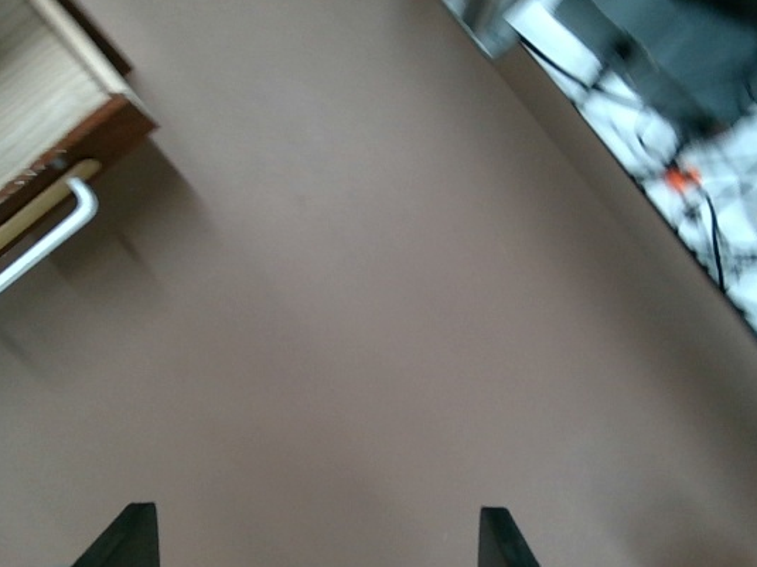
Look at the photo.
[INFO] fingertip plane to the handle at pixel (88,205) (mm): 313
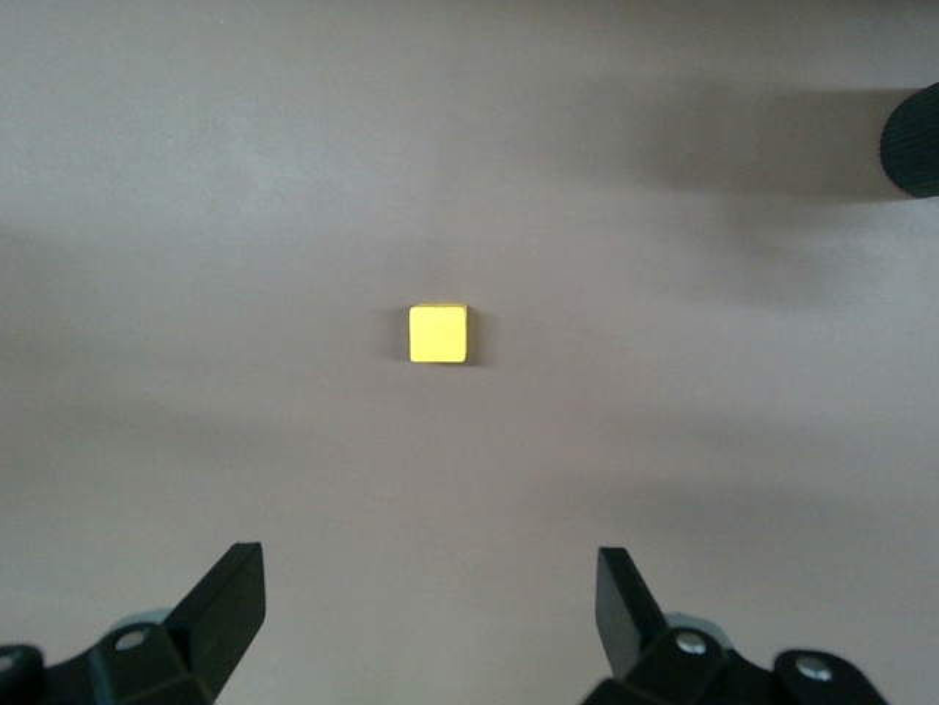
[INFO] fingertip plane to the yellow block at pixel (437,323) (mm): 354
